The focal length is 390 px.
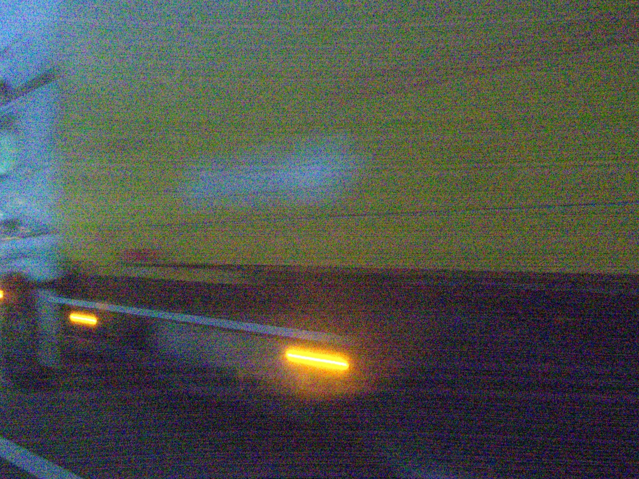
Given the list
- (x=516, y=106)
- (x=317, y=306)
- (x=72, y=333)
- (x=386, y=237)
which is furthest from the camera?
(x=72, y=333)

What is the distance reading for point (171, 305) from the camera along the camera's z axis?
347 cm

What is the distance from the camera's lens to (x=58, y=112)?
418 centimetres

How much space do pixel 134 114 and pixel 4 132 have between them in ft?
5.77

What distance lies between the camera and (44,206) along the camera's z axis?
3914 millimetres

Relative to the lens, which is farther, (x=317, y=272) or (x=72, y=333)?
(x=72, y=333)

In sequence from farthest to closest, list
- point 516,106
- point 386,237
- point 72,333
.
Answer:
point 72,333, point 386,237, point 516,106

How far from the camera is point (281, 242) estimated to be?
2465mm

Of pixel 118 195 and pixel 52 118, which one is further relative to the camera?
pixel 52 118

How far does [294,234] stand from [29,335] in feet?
12.7

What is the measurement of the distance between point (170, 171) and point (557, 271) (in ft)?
8.45

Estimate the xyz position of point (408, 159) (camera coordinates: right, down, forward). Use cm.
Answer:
(46, -40, 208)

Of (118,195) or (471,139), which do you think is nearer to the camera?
(471,139)

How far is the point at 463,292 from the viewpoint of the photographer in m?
2.43

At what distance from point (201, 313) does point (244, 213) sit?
862 millimetres

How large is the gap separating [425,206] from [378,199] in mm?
247

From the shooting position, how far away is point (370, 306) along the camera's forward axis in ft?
9.92

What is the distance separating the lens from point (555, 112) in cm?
180

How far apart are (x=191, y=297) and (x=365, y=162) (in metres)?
2.59

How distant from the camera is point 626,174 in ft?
5.57

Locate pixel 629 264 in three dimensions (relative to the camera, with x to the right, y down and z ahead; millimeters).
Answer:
(1256, 99, 1662)

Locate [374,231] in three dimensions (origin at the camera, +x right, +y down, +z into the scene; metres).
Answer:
(0.30, -0.04, 2.18)

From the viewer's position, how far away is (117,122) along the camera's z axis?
3.38 m
